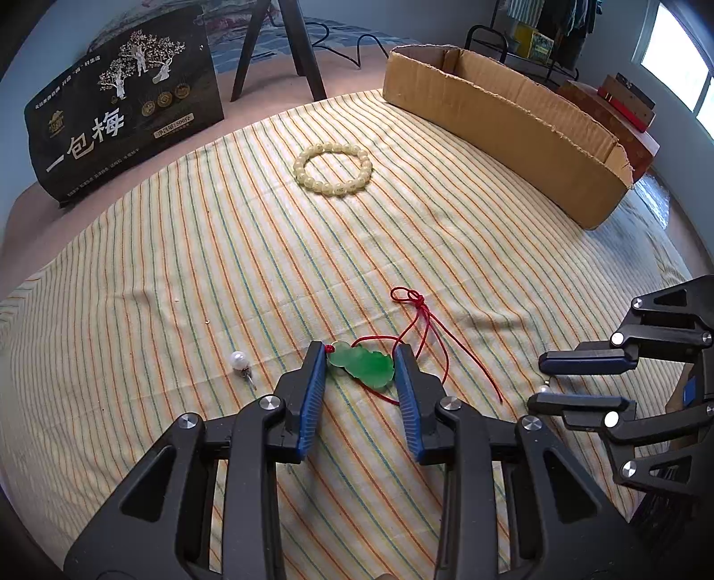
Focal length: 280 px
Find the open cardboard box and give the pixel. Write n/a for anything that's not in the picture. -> (512, 130)
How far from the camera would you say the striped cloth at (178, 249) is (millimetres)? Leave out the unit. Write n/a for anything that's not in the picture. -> 148
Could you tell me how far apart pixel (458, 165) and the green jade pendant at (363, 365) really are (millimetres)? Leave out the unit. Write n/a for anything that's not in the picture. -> 173
